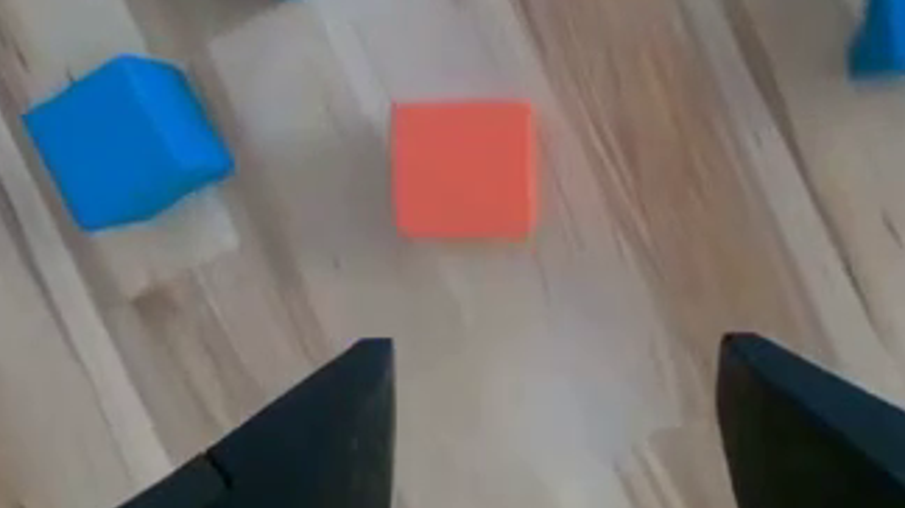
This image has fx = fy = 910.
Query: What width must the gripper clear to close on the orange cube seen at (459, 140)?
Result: 3.1 cm.
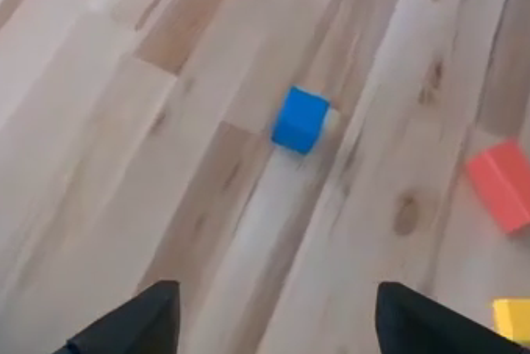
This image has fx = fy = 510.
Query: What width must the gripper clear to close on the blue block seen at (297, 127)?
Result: 3.0 cm.
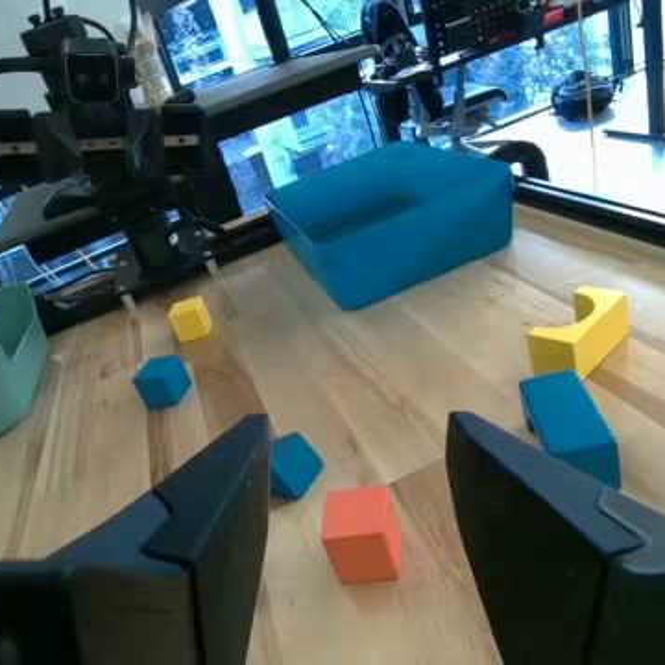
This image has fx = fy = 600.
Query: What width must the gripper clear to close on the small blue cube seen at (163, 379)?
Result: 3.9 cm.
